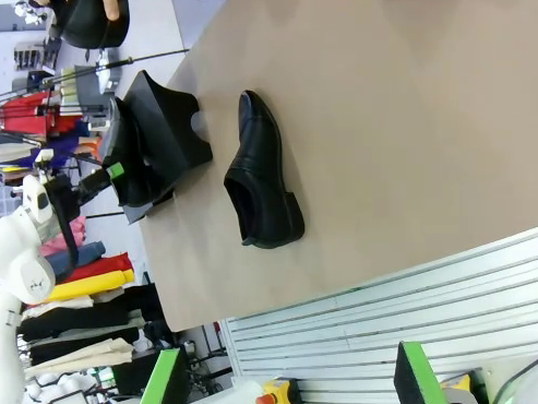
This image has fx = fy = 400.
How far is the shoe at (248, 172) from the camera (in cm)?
64.6
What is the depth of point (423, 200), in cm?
46.4
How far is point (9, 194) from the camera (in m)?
3.504
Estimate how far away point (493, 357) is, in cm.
54.6
